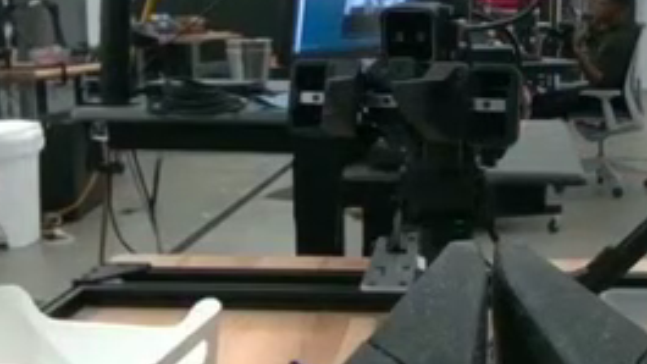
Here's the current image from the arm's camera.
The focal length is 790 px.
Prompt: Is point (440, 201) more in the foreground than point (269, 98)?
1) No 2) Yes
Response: 2

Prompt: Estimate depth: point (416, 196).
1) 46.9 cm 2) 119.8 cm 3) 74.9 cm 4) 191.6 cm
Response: 3

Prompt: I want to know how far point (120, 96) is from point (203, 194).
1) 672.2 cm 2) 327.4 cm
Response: 2

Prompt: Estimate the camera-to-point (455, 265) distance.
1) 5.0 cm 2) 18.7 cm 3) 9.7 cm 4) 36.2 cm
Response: 3

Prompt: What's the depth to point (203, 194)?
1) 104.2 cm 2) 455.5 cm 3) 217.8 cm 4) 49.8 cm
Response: 2

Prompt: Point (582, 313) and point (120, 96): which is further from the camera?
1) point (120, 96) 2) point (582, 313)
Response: 1

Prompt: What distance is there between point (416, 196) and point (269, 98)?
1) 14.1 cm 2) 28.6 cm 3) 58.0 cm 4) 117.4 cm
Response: 3

